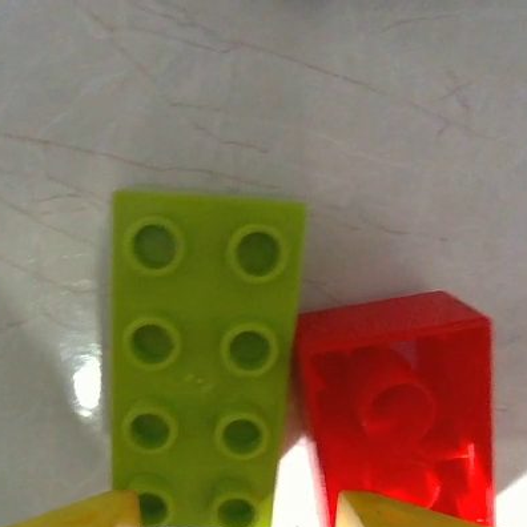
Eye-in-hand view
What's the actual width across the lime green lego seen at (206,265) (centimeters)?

3.1 cm

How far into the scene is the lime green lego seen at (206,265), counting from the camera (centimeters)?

8.7 cm

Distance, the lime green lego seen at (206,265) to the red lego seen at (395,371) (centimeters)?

3.8 cm

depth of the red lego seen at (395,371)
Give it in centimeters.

9.1 cm

